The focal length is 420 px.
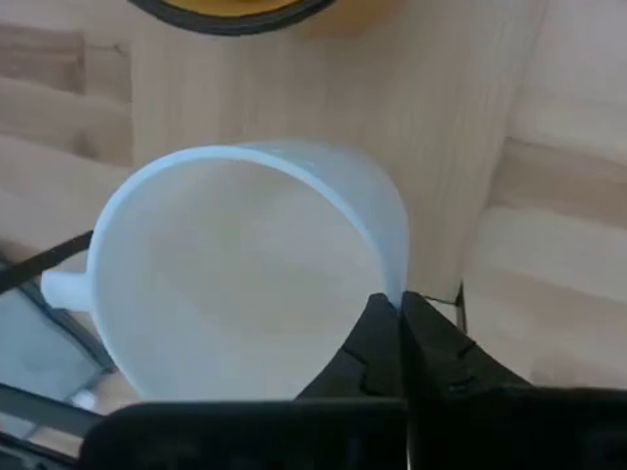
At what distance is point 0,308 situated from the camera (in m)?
0.399

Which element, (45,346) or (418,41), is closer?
(418,41)

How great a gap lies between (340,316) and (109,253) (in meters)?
0.079

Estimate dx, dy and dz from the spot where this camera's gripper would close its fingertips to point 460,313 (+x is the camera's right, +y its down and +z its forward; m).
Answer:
(0.065, 0.026, 0.128)

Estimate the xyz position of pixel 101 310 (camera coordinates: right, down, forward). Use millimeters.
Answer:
(-58, 21, 122)

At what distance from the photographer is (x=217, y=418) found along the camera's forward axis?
36mm

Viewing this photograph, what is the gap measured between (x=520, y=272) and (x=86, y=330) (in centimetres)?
35.6

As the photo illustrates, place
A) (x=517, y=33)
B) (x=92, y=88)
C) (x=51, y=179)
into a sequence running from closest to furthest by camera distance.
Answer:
(x=517, y=33) < (x=92, y=88) < (x=51, y=179)

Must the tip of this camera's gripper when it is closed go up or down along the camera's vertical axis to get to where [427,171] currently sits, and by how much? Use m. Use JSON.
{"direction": "up", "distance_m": 0.052}

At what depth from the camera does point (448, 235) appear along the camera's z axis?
0.222 m

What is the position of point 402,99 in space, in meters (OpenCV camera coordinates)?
(0.044, -0.066, 0.206)

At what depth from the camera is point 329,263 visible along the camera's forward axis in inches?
6.45

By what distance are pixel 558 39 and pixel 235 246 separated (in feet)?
0.651

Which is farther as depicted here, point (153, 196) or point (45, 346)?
point (45, 346)

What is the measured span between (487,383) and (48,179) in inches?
14.48

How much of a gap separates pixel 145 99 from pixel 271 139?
76mm

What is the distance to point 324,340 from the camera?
153mm

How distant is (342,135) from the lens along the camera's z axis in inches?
8.70

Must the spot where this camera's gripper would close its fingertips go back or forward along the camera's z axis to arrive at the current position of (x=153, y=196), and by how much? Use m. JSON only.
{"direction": "forward", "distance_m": 0.019}

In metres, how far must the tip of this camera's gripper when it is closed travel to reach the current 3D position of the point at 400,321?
0.019

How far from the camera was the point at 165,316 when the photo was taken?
13.9cm

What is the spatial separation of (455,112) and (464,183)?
1.39 inches

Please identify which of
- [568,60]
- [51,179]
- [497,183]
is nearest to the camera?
[568,60]

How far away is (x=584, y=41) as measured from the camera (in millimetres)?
210

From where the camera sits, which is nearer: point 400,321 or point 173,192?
point 400,321

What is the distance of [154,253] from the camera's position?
5.36 inches

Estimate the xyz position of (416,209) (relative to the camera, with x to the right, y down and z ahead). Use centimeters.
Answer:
(5.5, -1.3, 22.2)
